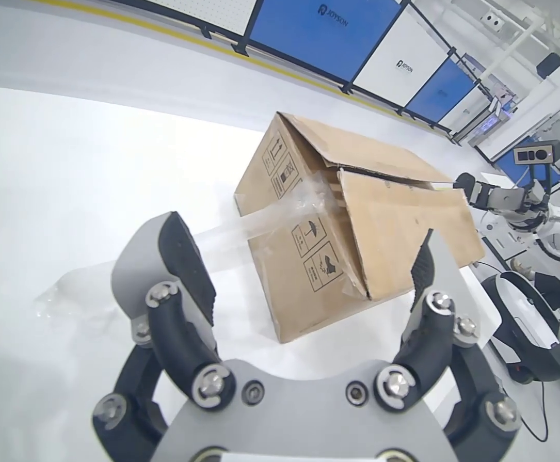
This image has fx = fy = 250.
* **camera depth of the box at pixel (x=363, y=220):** 0.22 m
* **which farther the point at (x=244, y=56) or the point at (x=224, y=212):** The point at (x=244, y=56)
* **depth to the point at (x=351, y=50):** 2.54 m
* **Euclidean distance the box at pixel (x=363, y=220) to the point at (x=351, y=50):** 3.14 m
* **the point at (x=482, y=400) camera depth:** 0.06 m
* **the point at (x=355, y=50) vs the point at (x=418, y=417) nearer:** The point at (x=418, y=417)
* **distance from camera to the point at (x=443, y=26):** 4.31 m
